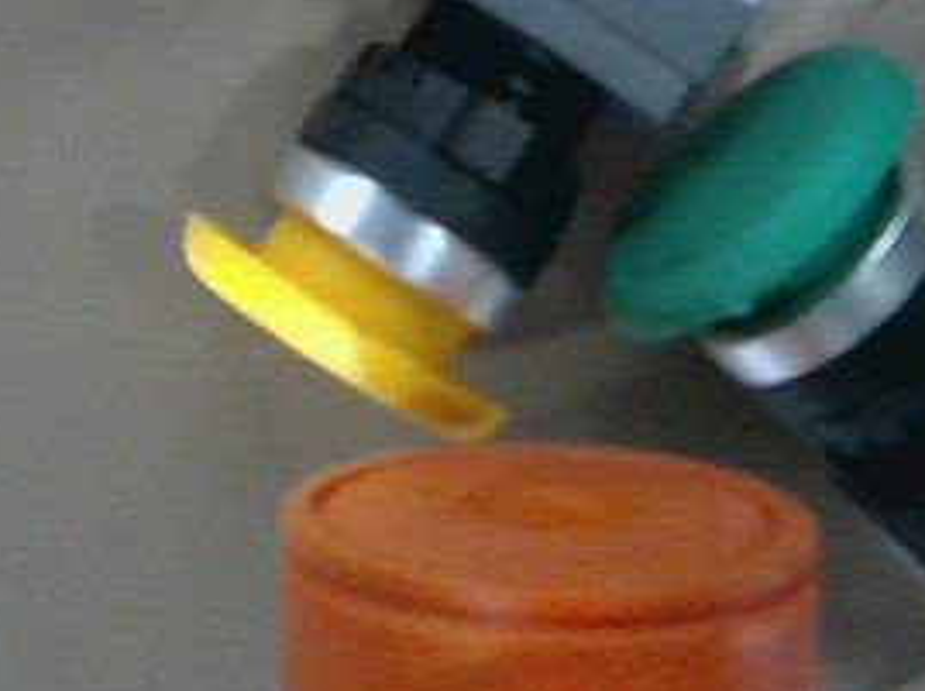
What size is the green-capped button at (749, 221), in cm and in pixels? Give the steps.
Physical size ≈ 3.7 cm
Endpoints: (636, 334), (904, 67)
Apparent size = sqrt((904 - 636)^2 + (334 - 67)^2) = 378 px
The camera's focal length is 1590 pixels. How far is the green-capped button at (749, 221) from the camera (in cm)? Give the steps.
Distance = focal length * physical size / apparent size = 1590 * 3.7 / 378 = 15.6 cm
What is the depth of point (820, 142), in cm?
15.1
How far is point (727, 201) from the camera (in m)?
0.15
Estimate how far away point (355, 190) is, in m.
0.15
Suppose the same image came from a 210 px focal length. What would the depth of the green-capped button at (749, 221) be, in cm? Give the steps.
Distance = focal length * physical size / apparent size = 210 * 3.7 / 378 = 2.1 cm
